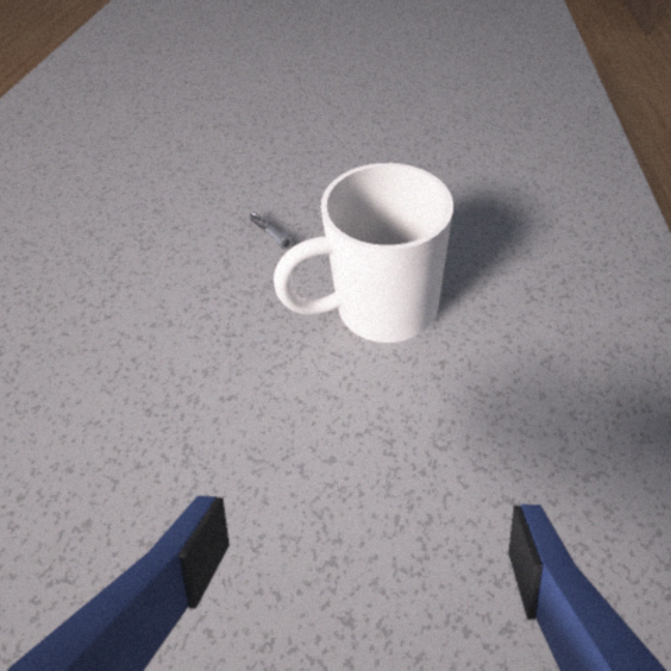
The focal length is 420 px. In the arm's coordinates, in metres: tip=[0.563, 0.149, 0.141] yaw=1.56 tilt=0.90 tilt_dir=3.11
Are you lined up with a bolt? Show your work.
Bolt: at (266, 227)
Where the gripper would land, going straight down: (378, 566)
Error right in the picture ≈ -0.103 m
Error up in the picture ≈ 0.236 m
Picture right, in the arm's axes = (cos(yaw), sin(yaw)) = (cos(1.56), sin(1.56)) = (0.011, 1.000)
Picture up, in the arm's axes = (-sin(yaw), cos(yaw)) = (-1.000, 0.011)
Move = error right × picture right + error up × picture up = -0.103 × (0.011, 1.000) + 0.236 × (-1.000, 0.011) = (-0.237, -0.100) m
New position = tip + move = (0.563, 0.149) + (-0.237, -0.100) = (0.326, 0.049) m
Length of the move = √((-0.237)² + (-0.100)²) = 0.257 m
Lined up (within 0.02 m)? 0.257 ≥ 0.02, so no
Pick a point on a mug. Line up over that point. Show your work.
Mug: at (378, 274)
Where the gripper would land, going straight down: (378, 566)
Error right in the picture ≈ -0.005 m
Error up in the picture ≈ 0.135 m
Picture right, in the arm's axes = (cos(yaw), sin(yaw)) = (cos(1.56), sin(1.56)) = (0.011, 1.000)
Picture up, in the arm's axes = (-sin(yaw), cos(yaw)) = (-1.000, 0.011)
Move = error right × picture right + error up × picture up = -0.005 × (0.011, 1.000) + 0.135 × (-1.000, 0.011) = (-0.135, -0.004) m
New position = tip + move = (0.563, 0.149) + (-0.135, -0.004) = (0.428, 0.145) m
Length of the move = √((-0.135)² + (-0.004)²) = 0.135 m
Lined up already (within 0.02 m)? 0.135 ≥ 0.02, so no
